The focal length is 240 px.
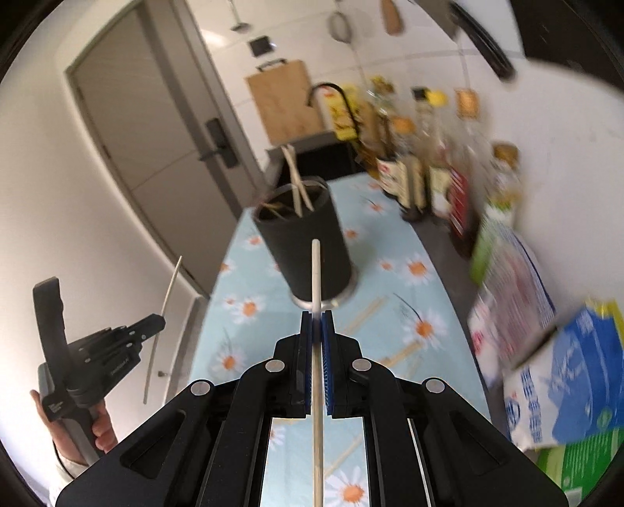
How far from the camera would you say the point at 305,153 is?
3.213ft

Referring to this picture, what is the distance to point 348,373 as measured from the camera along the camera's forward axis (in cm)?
8.0

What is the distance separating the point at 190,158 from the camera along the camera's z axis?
3.488 feet

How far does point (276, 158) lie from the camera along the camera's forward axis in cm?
103.9

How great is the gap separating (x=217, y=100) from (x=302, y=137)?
448mm

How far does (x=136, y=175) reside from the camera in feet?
3.56

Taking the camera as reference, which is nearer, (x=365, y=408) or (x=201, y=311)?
(x=365, y=408)

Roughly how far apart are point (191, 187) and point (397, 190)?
1.13 meters

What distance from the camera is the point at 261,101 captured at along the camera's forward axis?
86.8 centimetres

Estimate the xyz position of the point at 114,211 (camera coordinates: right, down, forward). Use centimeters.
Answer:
(-125.6, -30.7, 113.1)

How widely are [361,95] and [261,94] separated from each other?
1.428 ft

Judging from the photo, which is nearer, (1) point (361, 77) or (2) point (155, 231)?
(1) point (361, 77)

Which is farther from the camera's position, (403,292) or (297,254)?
(403,292)

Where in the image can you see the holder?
(308, 249)

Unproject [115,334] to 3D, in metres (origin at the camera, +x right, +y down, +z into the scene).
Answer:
(-0.221, 0.085, 0.194)

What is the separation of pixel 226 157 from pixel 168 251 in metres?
0.84

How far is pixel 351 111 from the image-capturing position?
2.593ft

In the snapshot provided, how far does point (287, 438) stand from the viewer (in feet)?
0.76
